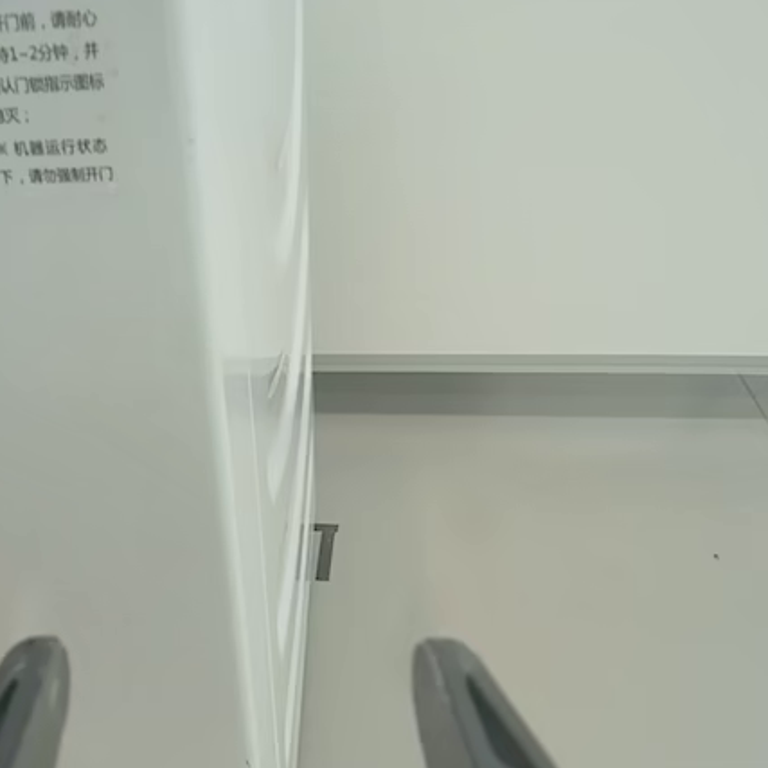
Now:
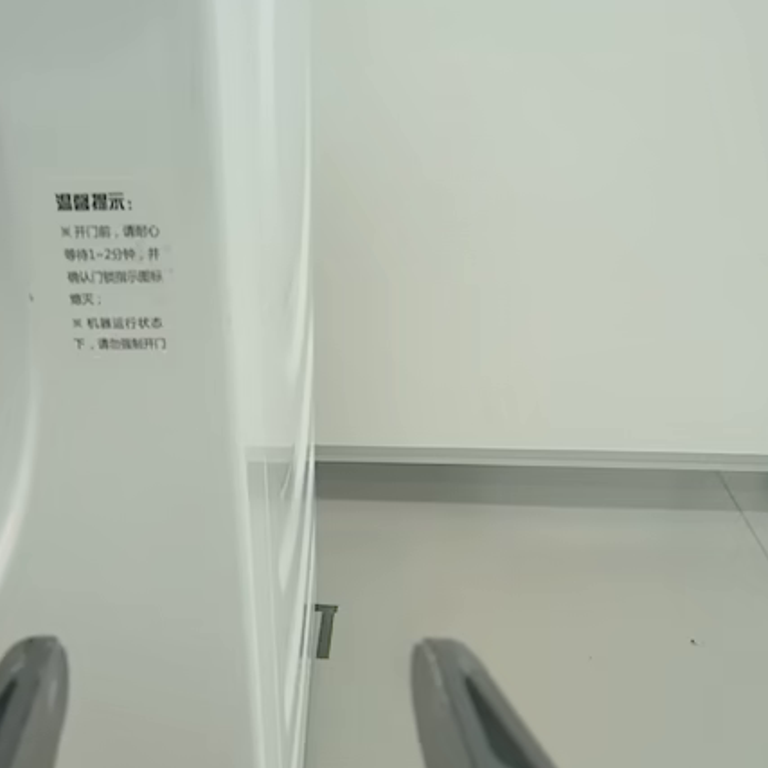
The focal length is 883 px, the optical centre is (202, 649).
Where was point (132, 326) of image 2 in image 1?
[69, 151]
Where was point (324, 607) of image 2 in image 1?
[323, 526]
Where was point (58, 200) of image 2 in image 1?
out of view
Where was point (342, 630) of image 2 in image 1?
[340, 551]
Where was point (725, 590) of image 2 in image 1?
[750, 503]
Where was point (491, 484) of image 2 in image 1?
[501, 395]
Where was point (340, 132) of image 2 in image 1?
out of view
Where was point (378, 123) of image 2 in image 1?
out of view
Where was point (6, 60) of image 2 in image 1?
out of view
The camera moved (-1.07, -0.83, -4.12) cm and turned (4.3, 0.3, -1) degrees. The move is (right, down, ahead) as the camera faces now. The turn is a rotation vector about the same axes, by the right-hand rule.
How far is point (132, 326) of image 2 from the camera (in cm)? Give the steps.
Match in image 1: (69, 151)
Lens distortion: small
With the camera's turn undone = (69, 151) rotated by (-4.3, -0.3, 1) degrees = (77, 232)
Parallax in y = 232 - 326 = -94 px
Pixels from centre = 232 - 649 = -417 px
Depth = (focal length * move down - pixels from centre * move ahead) / parallax = (883 * (-0.83) - (-417) * (-4.12)) / (-94) = (-732.89 - 1718.04) / (-94) = -2450.93 / (-94) = 26.1 cm
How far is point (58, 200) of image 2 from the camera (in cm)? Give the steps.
Match in image 1: out of view, so can't triangulate
Estimated depth: about 24.3 cm
